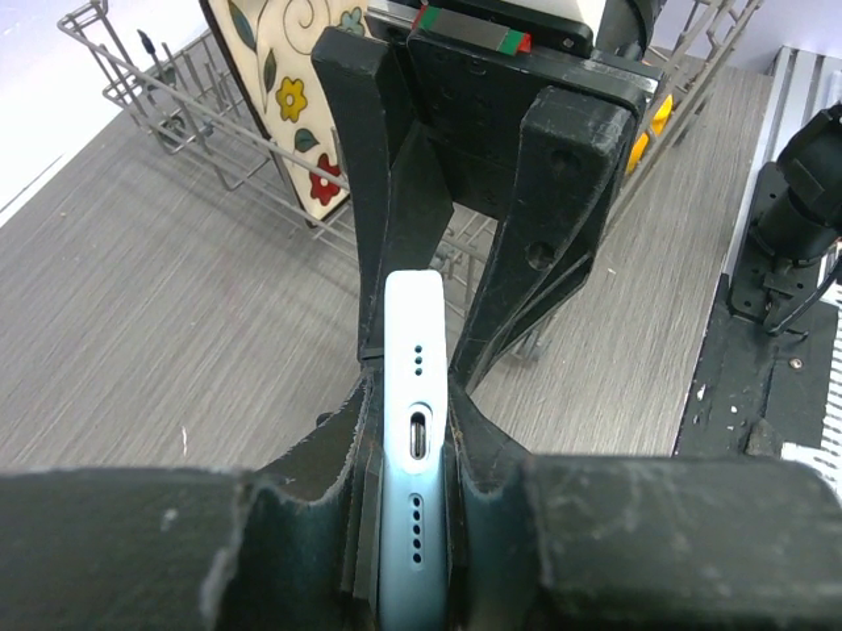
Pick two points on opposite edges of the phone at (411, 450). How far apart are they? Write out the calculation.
Actual size ≈ 1.0 cm
Opposite edges: (384, 450), (442, 450)
Apparent size = 442 − 384 = 58 px
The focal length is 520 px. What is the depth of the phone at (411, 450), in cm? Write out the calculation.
Depth = focal length × actual size ÷ apparent size = 520 × 1.0 ÷ 58 = 9.0 cm
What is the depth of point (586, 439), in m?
0.43
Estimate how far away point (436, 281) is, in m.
0.11
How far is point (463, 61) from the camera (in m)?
0.12
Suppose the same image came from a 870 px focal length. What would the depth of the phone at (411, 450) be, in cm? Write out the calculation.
Depth = focal length × actual size ÷ apparent size = 870 × 1.0 ÷ 58 = 15.0 cm
